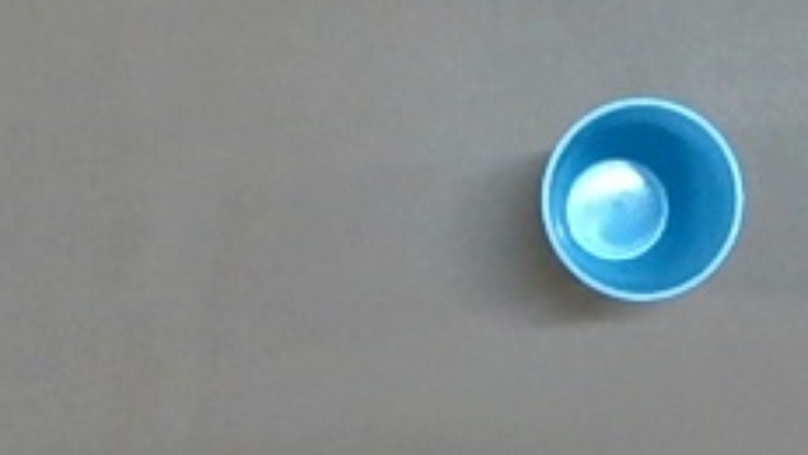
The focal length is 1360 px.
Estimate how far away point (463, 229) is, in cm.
64.2
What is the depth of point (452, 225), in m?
0.64
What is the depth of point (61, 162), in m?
0.64
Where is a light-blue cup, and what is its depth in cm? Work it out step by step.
Location: (641, 183)
Opposite edges: (543, 199), (743, 199)
Span in pixels = 743 - 543 = 200 px
True span ≈ 8.8 cm
Distance = focal length * true span / span in pixels = 1360 * 8.8 / 200 = 59.8 cm
